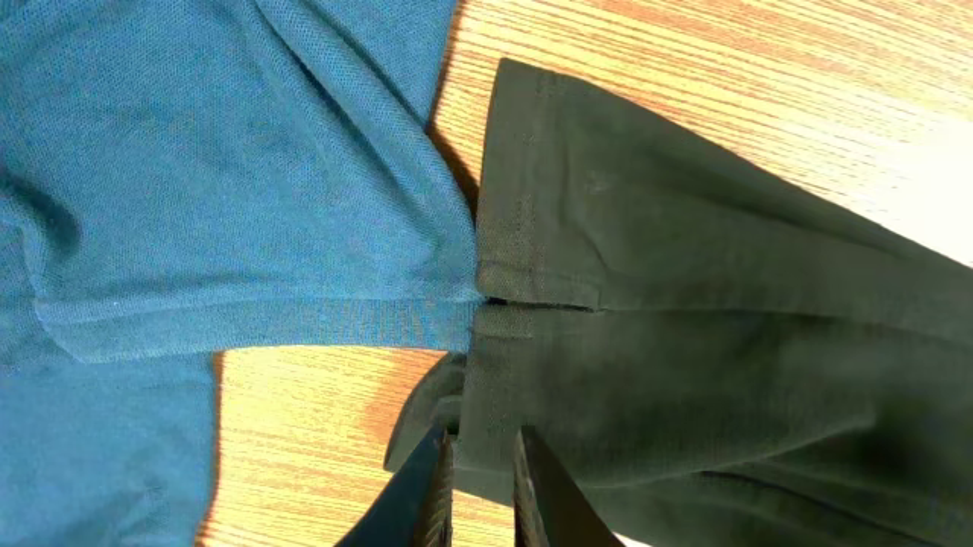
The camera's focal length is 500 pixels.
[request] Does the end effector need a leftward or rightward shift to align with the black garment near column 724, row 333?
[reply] Right
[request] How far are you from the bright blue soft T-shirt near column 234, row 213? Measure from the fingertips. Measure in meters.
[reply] Approximately 0.132 meters
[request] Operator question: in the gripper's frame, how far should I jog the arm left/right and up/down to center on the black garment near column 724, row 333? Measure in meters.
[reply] 0.093 meters to the right; 0.033 meters down
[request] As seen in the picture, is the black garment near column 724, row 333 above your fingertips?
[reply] Yes
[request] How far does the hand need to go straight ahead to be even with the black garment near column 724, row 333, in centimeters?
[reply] Approximately 9.1 centimeters
